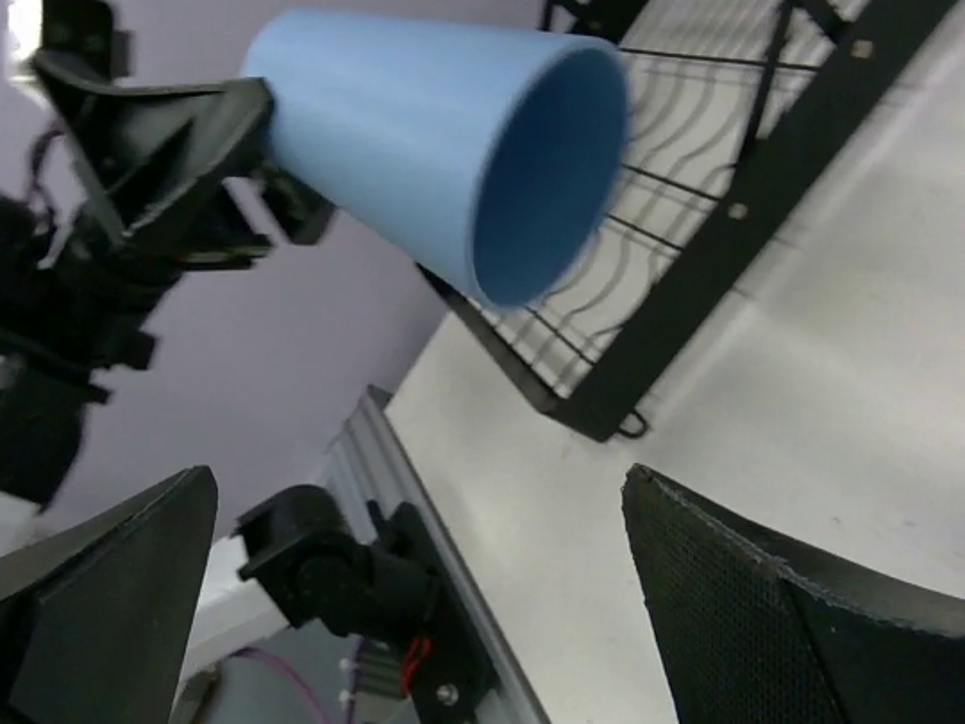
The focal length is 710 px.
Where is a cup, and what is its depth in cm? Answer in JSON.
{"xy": [444, 145], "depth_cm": 20.5}
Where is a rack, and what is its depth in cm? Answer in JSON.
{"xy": [730, 181], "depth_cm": 36.0}
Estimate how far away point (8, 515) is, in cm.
37.4
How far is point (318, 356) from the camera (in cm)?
73.5
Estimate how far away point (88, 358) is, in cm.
36.8
